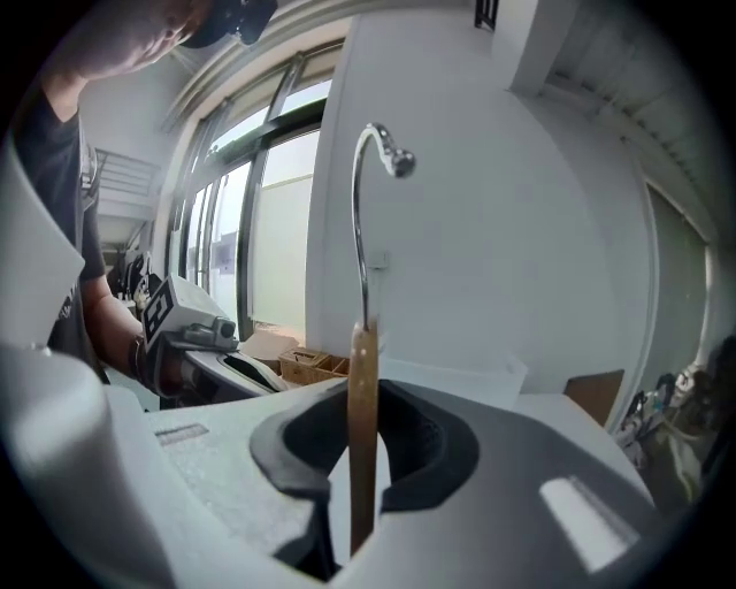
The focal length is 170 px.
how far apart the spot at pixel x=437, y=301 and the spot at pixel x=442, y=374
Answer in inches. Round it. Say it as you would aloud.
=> seventeen inches
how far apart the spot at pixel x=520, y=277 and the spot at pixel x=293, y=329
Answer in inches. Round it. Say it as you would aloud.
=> fifty-nine inches
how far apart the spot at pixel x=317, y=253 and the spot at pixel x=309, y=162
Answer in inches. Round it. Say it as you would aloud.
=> forty-one inches
